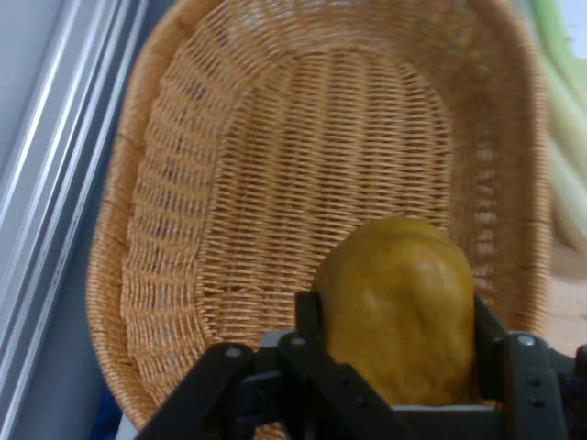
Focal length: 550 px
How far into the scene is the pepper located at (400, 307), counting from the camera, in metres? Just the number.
0.149
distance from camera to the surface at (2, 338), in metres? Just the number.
0.364
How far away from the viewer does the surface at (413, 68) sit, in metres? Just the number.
0.416
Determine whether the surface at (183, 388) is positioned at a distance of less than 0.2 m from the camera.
yes
